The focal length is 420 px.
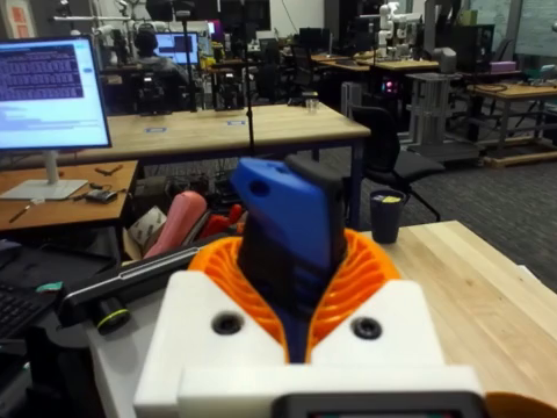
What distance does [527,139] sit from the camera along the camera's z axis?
430.7 cm

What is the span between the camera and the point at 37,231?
4.505ft

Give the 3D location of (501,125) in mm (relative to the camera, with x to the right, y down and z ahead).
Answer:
(2174, -808, 4066)

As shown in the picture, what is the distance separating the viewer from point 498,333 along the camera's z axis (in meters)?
0.650

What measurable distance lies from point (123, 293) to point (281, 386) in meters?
0.199

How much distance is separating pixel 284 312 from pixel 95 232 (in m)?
1.424

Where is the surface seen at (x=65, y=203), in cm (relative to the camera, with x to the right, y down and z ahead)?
(-75.8, -1.9, 153.1)

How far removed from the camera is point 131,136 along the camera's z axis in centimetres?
242.3

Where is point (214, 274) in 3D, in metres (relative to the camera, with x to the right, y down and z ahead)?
(-0.021, 0.022, 0.141)

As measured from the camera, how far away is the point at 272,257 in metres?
0.148

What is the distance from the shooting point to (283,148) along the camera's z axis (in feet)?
7.347

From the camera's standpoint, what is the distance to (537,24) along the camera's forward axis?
4991 millimetres

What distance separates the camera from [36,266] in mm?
898

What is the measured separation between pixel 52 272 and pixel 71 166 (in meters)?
1.233

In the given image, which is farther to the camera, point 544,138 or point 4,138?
point 544,138

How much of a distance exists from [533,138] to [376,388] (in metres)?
5.050

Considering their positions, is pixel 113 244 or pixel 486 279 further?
pixel 113 244

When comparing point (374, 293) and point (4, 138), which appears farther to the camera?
point (4, 138)

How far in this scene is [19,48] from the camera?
54.89 inches

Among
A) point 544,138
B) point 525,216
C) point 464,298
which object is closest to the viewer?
point 464,298

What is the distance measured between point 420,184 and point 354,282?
3649mm

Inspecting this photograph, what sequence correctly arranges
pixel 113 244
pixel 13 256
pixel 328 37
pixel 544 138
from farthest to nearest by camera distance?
pixel 328 37 → pixel 544 138 → pixel 113 244 → pixel 13 256

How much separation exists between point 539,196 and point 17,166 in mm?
3453
